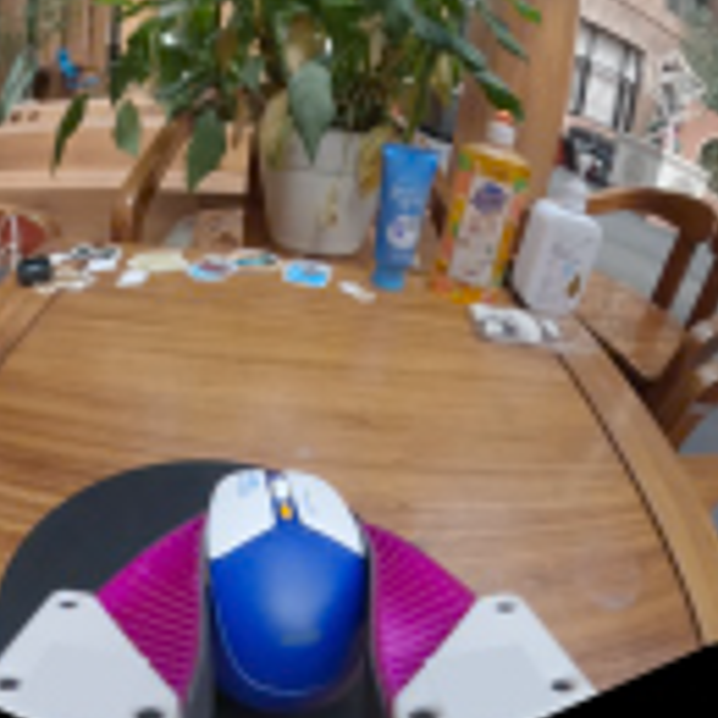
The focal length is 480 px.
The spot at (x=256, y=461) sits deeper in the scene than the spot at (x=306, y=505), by 14.5 centimeters.
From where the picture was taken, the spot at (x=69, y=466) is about 25.4 centimeters away.
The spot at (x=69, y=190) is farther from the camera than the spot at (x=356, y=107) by 46.3 centimeters.
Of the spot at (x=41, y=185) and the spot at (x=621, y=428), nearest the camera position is the spot at (x=621, y=428).
